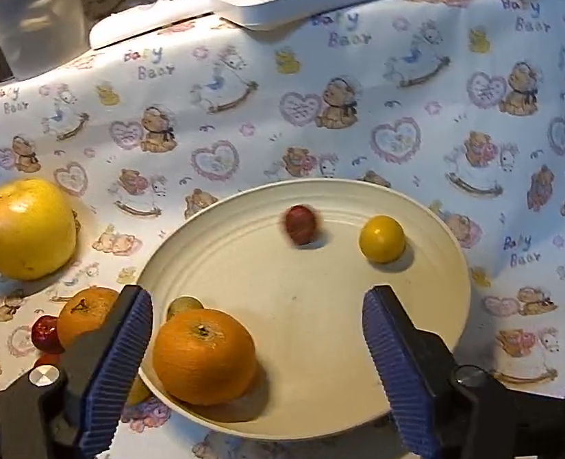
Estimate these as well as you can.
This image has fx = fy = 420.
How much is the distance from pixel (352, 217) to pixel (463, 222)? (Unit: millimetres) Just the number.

81

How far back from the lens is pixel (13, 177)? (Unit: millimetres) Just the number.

328

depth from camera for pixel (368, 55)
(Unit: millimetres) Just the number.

250

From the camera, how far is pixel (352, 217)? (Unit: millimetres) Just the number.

291

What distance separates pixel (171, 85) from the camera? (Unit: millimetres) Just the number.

270

